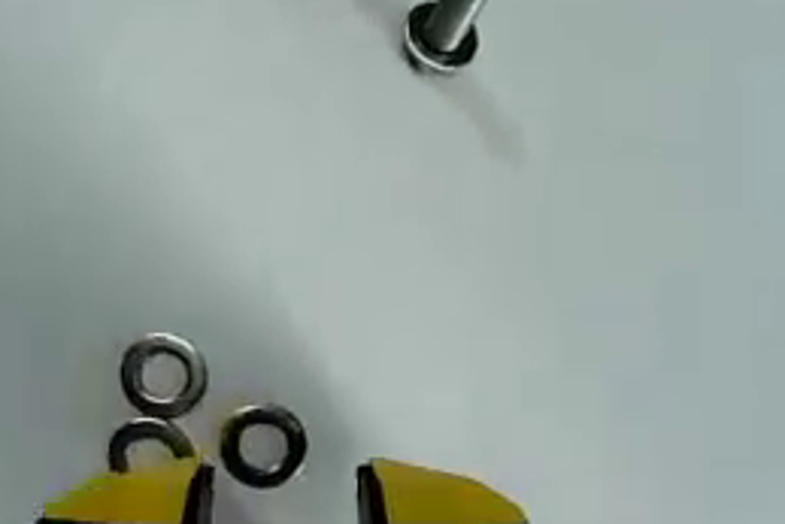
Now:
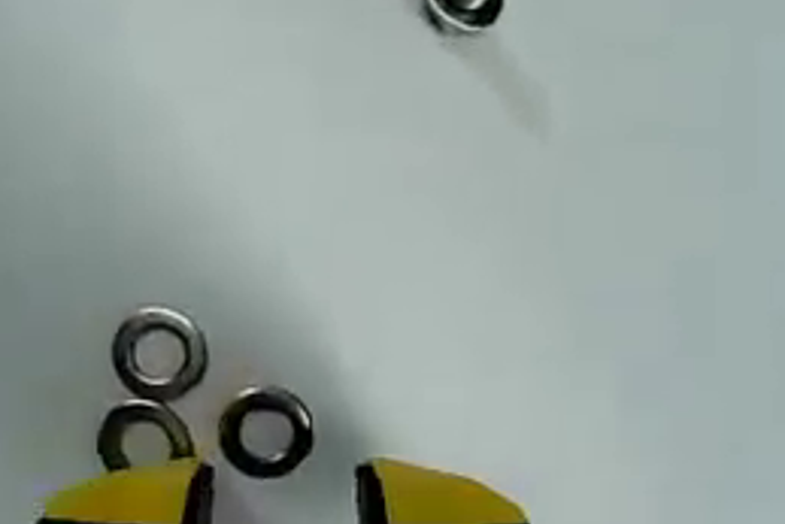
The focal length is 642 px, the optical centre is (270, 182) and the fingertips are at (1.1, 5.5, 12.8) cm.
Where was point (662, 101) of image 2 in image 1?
[636, 127]
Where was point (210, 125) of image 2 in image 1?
[203, 161]
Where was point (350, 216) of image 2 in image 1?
[336, 244]
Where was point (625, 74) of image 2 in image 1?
[599, 103]
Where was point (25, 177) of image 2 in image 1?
[30, 210]
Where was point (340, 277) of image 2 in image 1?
[329, 300]
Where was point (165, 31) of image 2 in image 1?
[159, 74]
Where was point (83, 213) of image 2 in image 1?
[86, 244]
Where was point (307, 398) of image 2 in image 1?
[300, 413]
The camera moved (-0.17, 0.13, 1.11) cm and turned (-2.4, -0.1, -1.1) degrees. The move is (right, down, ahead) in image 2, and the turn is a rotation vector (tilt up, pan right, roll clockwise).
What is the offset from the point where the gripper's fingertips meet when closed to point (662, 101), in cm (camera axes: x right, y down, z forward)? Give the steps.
In image 1: (636, 127)
Lens distortion: too large to triangulate
Depth by eye ≈ 14.7 cm
Right of the camera ≈ 10.4 cm
Down from the camera ≈ -2.2 cm
Offset = (right, down, depth) - fingertips = (10.4, -2.2, 14.7) - (1.1, 5.5, 12.8) = (9.3, -7.7, 1.9) cm
Between the fingers? no
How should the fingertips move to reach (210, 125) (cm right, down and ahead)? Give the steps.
In image 1: (203, 161)
Lens distortion: small
Without the rotation = (203, 161) rotated by (2.4, 0.1, 1.1) degrees = (205, 133)
Shift in y = 133 - 125 = 8 px, too small to triangulate
Depth by eye ≈ 13.9 cm
Right of the camera = (x - centre x) × depth / focal length = (210 - 270) × 13.9 / 642 = -1.3 cm
Down from the camera = (y - centre y) × depth / focal length = (125 - 182) × 13.9 / 642 = -1.2 cm
Offset = (right, down, depth) - fingertips = (-1.3, -1.2, 13.9) - (1.1, 5.5, 12.8) = (-2.4, -6.7, 1.1) cm
Between the fingers? no
